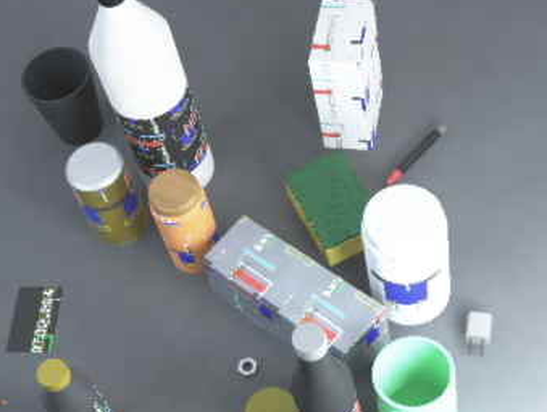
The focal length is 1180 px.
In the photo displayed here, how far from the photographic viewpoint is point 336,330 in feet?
3.94

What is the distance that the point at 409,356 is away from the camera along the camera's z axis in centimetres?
118.0

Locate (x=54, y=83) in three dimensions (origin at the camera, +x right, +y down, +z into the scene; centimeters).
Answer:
(-27.2, -15.1, 147.8)

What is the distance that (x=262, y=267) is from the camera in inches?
49.54

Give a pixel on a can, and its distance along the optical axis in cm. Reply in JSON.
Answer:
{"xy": [107, 193], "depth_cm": 130.6}

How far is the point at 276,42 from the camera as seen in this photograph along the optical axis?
5.029 ft

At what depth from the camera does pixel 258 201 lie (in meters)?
1.40

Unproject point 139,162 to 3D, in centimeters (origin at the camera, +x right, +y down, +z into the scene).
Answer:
(-15.6, -5.0, 137.9)

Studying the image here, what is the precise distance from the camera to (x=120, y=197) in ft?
4.34

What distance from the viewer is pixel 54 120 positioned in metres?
1.44

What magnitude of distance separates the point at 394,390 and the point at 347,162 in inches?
11.04

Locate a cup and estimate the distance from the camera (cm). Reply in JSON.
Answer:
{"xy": [60, 81], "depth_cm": 148.1}

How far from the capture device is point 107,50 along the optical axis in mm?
1224

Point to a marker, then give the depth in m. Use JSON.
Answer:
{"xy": [417, 152], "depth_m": 1.389}
